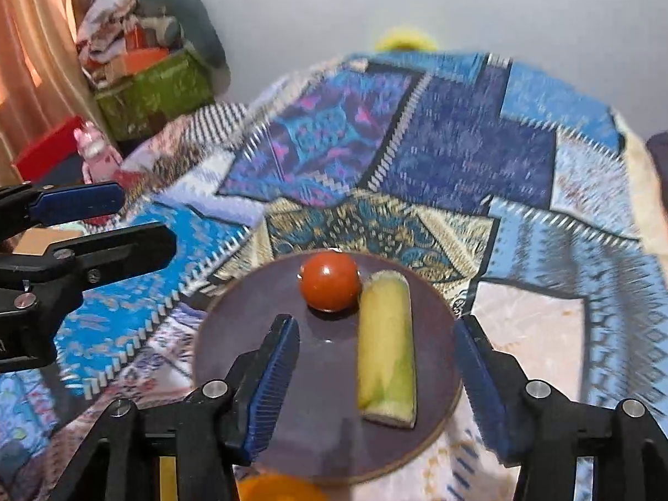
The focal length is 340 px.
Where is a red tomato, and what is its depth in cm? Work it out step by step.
Location: (329, 284)
Endpoints: (323, 251), (335, 311)
Size in pixels = sqrt((335 - 323)^2 + (311 - 251)^2) = 61 px
True size: about 4.6 cm
Depth = focal length * true size / size in pixels = 340 * 4.6 / 61 = 25.6 cm
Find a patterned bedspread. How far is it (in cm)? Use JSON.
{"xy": [477, 172], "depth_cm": 38.8}
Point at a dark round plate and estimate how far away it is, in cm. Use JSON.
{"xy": [323, 441], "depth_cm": 18.7}
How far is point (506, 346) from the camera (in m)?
0.218
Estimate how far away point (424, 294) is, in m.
0.264
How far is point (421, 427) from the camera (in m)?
0.185
